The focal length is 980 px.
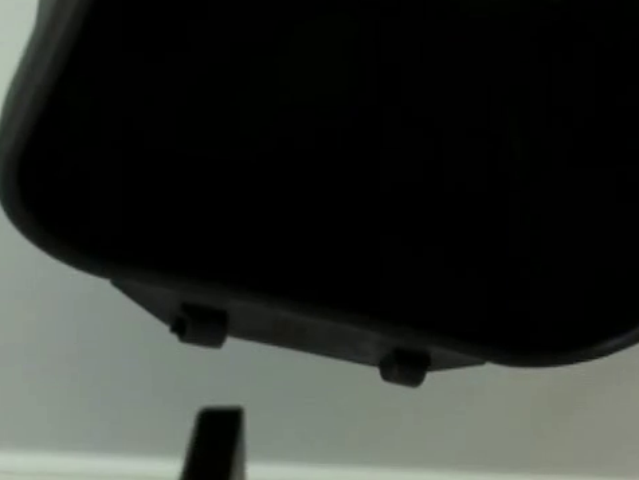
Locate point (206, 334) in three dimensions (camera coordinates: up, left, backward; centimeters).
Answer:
(-2.5, 3.0, -25.7)

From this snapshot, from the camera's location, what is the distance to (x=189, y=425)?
348 millimetres

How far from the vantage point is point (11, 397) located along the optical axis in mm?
329

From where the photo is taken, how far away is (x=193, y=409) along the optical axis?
353mm

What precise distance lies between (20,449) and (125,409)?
3.9cm

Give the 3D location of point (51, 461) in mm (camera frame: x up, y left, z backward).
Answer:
(-74, 89, -321)

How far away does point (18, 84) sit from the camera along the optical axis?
0.190m

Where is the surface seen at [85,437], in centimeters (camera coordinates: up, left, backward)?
(-6.7, 8.0, -33.0)

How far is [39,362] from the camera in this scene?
34.0 cm

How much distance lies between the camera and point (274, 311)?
262 mm

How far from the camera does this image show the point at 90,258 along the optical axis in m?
0.225

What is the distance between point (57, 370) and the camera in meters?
0.342

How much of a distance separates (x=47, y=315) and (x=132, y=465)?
64 millimetres

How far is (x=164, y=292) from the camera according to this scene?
0.801ft
